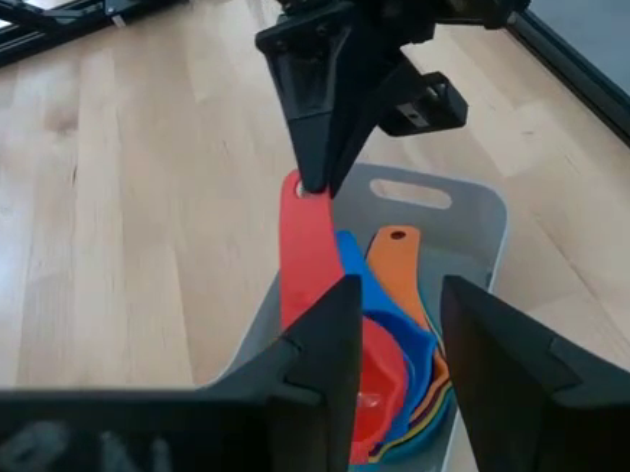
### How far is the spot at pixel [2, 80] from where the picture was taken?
From the viewpoint of this photo, the spot at pixel [2, 80] is 67.8 cm away.

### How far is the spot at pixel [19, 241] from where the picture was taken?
From the viewpoint of this photo, the spot at pixel [19, 241] is 48.4 cm away.

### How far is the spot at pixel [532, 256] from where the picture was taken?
From the viewpoint of this photo, the spot at pixel [532, 256] is 33.1 cm away.

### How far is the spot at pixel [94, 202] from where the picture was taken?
From the viewpoint of this photo, the spot at pixel [94, 202] is 48.6 cm away.

